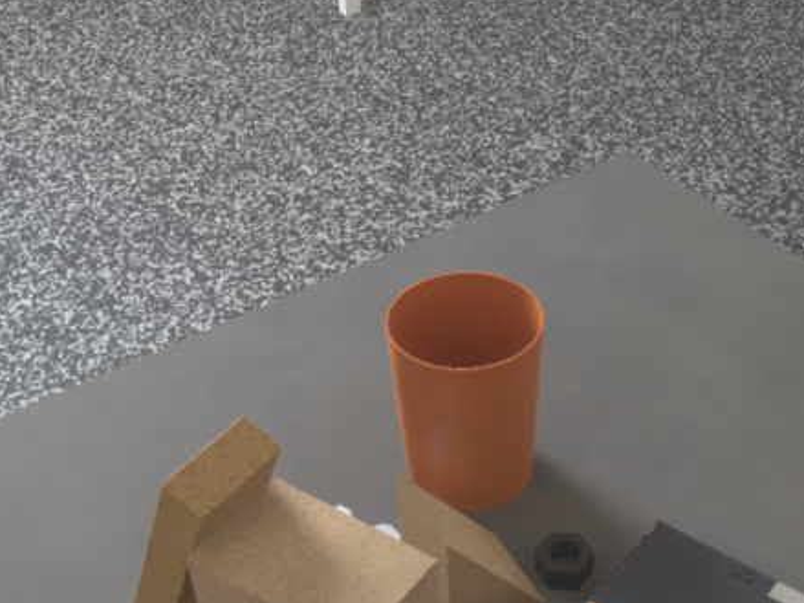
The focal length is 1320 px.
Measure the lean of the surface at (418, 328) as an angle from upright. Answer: 3°
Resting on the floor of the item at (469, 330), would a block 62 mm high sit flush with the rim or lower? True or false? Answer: true
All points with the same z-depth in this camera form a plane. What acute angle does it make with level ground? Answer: 53°
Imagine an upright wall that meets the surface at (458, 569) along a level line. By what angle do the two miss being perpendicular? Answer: 90°
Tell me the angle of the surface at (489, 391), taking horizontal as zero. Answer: 87°
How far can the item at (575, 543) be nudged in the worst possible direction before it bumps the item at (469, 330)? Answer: 39 mm
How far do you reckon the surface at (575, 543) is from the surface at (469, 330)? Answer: 129 mm
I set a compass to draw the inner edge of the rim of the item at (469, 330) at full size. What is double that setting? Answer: 77 mm
